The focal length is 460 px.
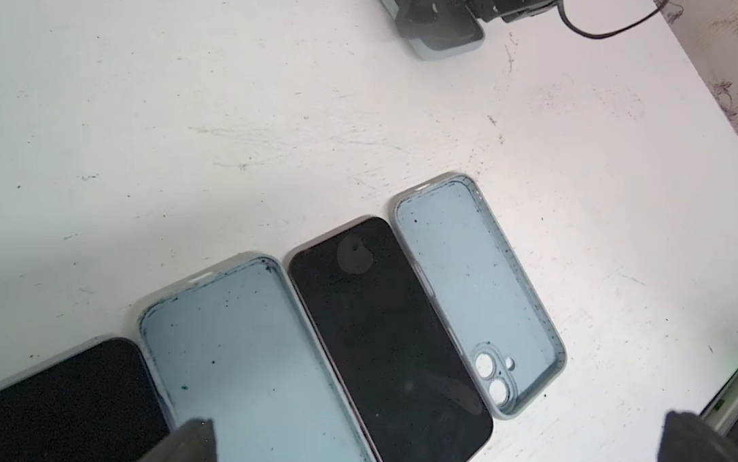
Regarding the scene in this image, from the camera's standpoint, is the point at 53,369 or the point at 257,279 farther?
the point at 257,279

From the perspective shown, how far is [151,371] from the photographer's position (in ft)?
0.807

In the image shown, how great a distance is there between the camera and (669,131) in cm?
44.8

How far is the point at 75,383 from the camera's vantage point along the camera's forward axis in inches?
9.29

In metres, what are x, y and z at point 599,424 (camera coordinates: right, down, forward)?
(0.164, 0.127, 0.316)

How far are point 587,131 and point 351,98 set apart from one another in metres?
0.232

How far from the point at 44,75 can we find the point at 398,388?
0.842 feet

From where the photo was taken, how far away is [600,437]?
12.35 inches

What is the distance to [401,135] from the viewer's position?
0.339m

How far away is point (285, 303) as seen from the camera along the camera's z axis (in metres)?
0.277

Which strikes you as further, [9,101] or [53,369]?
[9,101]

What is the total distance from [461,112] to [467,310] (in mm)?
152

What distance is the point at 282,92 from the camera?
321mm

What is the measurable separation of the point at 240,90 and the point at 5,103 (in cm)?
11.5

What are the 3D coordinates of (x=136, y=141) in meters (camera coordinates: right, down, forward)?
(-0.129, -0.049, 0.282)

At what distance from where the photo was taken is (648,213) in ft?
1.301

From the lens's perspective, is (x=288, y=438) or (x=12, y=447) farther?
(x=288, y=438)
